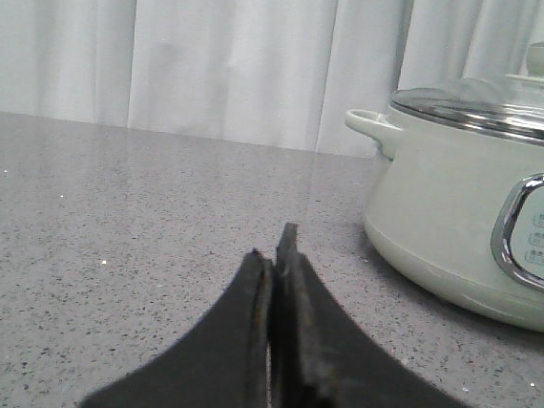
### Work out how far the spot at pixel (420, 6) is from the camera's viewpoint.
Roughly 69.4 cm from the viewpoint.

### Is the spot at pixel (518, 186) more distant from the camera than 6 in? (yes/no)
Yes.

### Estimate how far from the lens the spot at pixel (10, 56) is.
74.6 cm, roughly.

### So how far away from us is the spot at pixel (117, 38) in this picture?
73.0 cm or so.

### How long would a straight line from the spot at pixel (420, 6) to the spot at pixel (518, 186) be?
That's roughly 51.0 cm.

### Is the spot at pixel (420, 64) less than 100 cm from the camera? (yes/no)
Yes.

